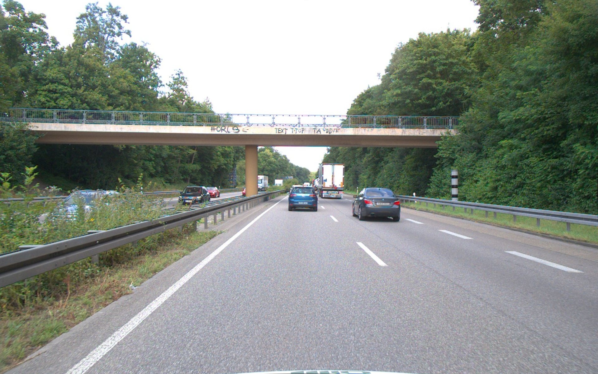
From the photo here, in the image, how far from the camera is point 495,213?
2397 cm

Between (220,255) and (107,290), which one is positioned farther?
(220,255)

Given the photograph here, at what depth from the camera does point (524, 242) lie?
575 inches

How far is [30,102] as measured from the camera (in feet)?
150

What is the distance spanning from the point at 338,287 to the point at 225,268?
8.07ft

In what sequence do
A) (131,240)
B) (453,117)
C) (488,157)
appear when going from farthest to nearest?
(453,117) → (488,157) → (131,240)

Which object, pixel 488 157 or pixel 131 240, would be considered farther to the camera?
pixel 488 157

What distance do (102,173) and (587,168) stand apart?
4192cm

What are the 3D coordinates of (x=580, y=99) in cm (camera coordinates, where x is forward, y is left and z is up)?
(1952, -1073, 313)

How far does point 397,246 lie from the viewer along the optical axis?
13028 mm

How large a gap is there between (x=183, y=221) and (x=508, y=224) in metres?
13.5

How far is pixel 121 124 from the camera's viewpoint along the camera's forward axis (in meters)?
48.3

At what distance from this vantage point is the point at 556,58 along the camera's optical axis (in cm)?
1939

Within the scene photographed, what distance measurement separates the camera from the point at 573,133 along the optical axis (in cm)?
2088

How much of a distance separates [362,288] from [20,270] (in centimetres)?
455

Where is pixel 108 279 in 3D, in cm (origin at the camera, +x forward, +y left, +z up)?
(743, 289, -134)

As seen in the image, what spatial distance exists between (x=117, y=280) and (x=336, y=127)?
116 feet

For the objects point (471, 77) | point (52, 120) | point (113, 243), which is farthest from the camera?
point (471, 77)

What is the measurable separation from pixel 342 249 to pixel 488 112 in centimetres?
2312

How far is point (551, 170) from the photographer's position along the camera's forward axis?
22.3 metres

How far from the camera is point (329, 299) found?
682cm

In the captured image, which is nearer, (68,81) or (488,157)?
(488,157)

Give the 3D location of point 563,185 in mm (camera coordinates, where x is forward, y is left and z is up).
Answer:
(21738, -11235, -81)
